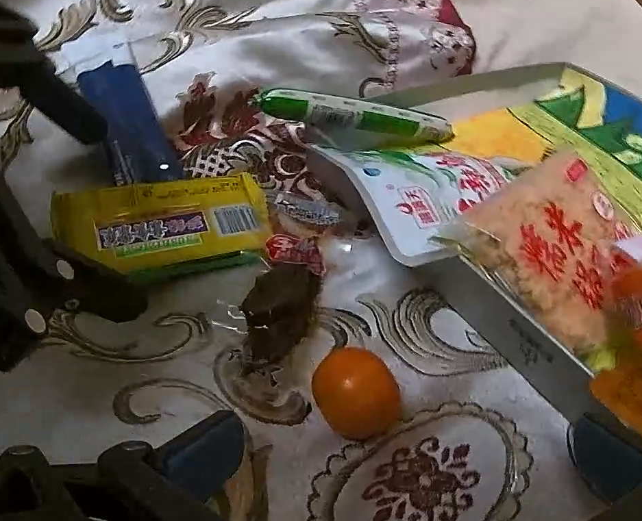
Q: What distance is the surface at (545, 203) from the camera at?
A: About 8 inches from the camera.
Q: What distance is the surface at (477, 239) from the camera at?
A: About 8 inches from the camera.
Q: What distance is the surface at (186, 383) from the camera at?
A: About 7 inches from the camera.
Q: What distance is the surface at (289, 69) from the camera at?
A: About 13 inches from the camera.
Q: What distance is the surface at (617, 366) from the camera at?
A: About 7 inches from the camera.
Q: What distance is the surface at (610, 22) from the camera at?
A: About 15 inches from the camera.
